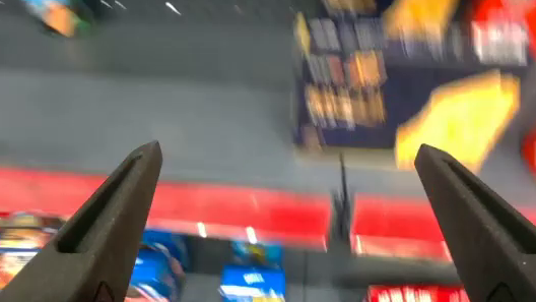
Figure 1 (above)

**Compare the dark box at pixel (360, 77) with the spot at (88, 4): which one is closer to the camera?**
dark box at pixel (360, 77)

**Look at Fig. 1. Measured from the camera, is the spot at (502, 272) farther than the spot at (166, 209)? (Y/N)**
N

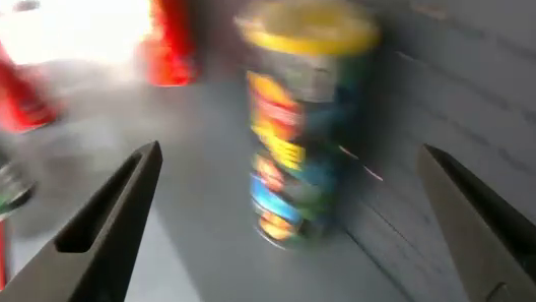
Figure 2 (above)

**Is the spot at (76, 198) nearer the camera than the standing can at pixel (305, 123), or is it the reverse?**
standing can at pixel (305, 123)

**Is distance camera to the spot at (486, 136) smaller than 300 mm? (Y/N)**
Y

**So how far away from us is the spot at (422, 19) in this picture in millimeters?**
197

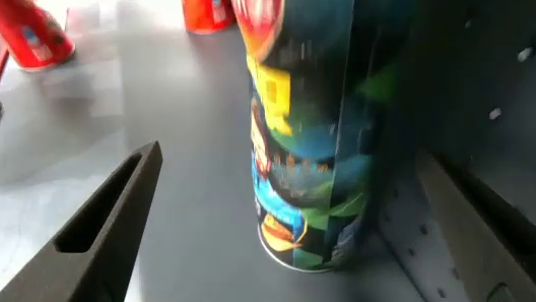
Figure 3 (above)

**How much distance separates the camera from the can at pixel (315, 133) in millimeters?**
122

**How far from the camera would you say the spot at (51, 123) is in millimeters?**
329

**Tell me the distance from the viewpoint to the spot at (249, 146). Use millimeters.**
287

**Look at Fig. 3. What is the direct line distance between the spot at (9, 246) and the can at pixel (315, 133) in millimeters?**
248

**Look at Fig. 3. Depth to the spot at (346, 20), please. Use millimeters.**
92

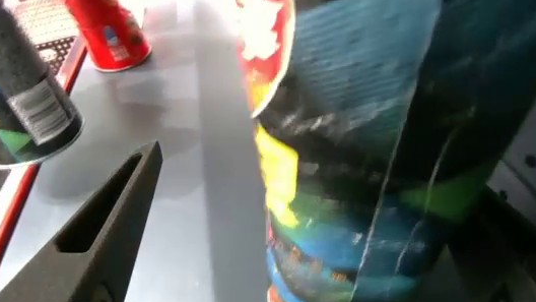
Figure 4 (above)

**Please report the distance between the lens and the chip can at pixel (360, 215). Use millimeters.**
73

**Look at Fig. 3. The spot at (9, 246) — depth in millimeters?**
238

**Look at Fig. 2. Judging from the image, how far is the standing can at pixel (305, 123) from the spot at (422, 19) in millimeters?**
93

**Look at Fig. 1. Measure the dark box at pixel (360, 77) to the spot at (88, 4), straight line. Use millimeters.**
434

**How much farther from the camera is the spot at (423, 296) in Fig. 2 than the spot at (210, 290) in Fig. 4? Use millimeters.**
82

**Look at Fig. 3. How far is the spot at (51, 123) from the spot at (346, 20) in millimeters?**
336

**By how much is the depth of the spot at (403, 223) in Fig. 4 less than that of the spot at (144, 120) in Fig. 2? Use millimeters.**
388

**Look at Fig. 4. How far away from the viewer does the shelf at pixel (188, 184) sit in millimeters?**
254

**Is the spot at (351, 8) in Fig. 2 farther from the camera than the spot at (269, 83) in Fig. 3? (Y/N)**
Y

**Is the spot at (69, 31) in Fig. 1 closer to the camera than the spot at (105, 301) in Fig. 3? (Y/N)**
N

